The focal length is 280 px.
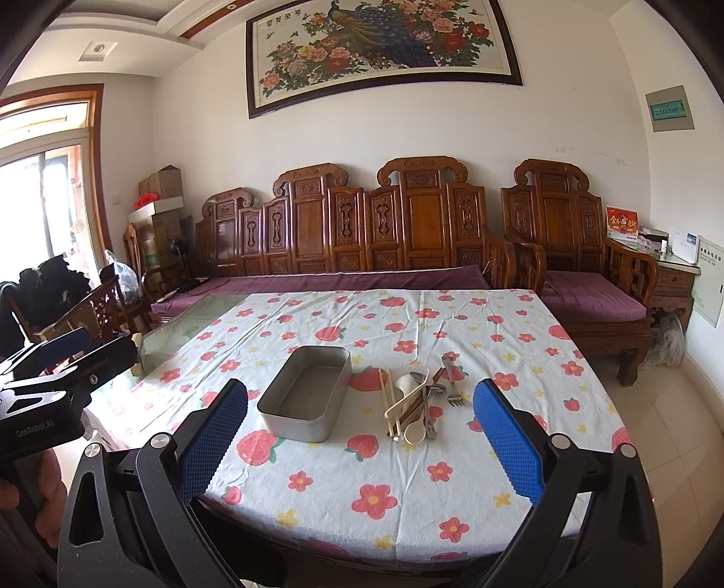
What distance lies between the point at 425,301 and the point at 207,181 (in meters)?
1.971

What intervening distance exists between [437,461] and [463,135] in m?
1.612

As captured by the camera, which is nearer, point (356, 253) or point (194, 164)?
point (356, 253)

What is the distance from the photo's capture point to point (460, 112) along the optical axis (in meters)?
1.253

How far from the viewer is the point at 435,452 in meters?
0.358

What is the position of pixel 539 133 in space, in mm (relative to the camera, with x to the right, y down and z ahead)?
(1056, -1015, 1153)

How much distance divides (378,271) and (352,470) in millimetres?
1302

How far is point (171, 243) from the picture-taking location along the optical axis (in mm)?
1651

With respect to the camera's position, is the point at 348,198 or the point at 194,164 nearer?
the point at 348,198

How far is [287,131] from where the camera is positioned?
1543 mm

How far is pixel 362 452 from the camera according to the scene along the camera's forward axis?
0.376m

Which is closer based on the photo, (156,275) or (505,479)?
(505,479)

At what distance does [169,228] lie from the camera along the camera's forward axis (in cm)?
175.9

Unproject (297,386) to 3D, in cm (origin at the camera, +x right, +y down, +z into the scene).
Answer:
(-12.7, 16.4, 53.7)

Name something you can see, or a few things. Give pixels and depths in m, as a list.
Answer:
- grey tin (306, 394): 0.513 m

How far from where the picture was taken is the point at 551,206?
1.247 meters

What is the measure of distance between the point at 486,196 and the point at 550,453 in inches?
64.87

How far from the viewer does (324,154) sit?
155.6 centimetres
